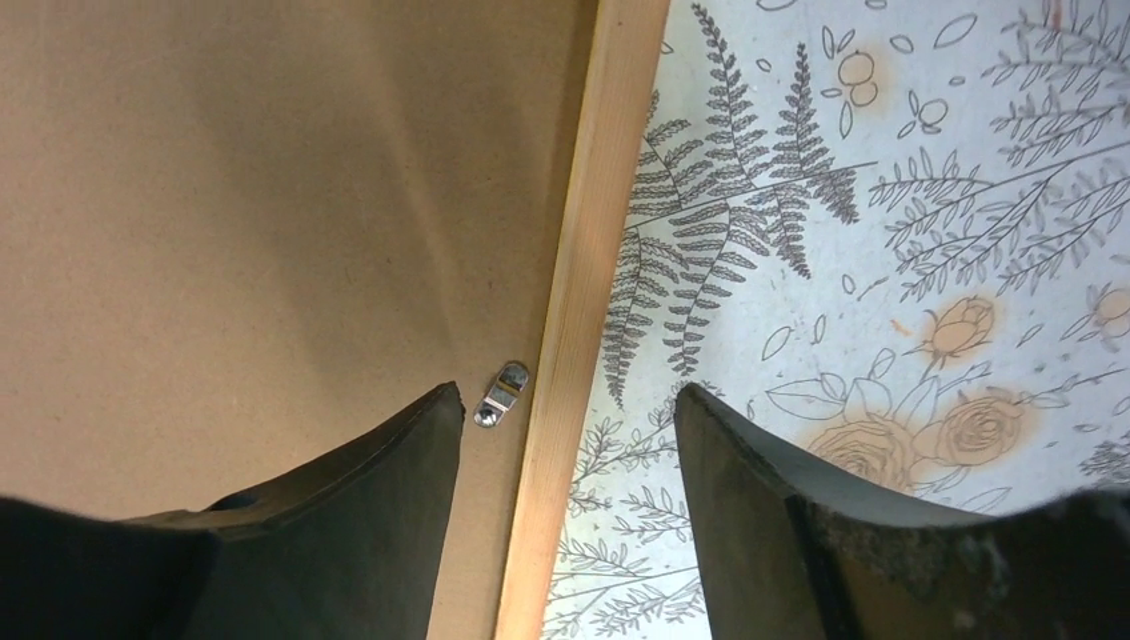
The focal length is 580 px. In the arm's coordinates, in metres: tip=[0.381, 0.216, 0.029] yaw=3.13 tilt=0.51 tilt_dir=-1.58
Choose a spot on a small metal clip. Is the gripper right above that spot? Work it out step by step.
Small metal clip: at (512, 379)
Spot straight below the gripper: (568, 364)
Error right in the image: about -0.016 m
Error up in the image: about -0.004 m
Image right, in the arm's axes = (cos(yaw), sin(yaw)) = (cos(3.13), sin(3.13)) = (-1.000, 0.012)
Image up, in the arm's axes = (-sin(yaw), cos(yaw)) = (-0.012, -1.000)
Move = error right * image right + error up * image up = -0.016 * (-1.000, 0.012) + (-0.004) * (-0.012, -1.000) = (0.016, 0.004) m
New position = tip + move = (0.381, 0.216) + (0.016, 0.004) = (0.397, 0.220) m
Distance to move = sqrt(0.016^2 + 0.004^2) = 0.016 m
Lined up (within 0.02 m)? 0.016 < 0.02, so yes
